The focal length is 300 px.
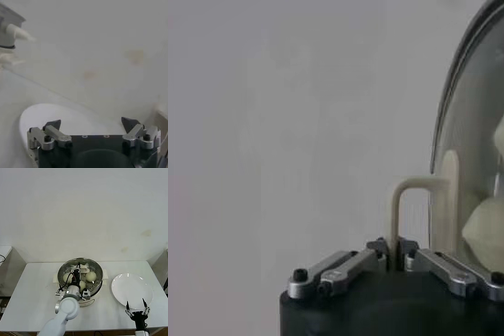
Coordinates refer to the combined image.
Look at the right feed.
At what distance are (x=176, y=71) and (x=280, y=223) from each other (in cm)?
29.3

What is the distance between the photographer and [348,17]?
1.616 feet

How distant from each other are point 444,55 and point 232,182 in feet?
1.329

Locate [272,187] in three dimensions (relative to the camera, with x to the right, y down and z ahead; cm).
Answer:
(-10.2, 3.2, 51.5)

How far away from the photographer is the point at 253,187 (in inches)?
20.30

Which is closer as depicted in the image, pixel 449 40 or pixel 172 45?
pixel 449 40

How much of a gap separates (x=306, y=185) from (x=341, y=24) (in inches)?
10.67

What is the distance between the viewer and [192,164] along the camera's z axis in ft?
1.694

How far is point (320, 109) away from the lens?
1.650 ft

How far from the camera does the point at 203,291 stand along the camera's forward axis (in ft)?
1.727

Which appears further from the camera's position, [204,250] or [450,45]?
[204,250]

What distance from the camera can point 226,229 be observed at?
51.9 centimetres

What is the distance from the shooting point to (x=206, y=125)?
513 mm

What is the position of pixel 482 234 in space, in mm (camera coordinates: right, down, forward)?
(135, 61, 261)

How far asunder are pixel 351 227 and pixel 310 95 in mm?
229

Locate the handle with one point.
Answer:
(394,209)

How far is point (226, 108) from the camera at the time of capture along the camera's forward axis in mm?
511
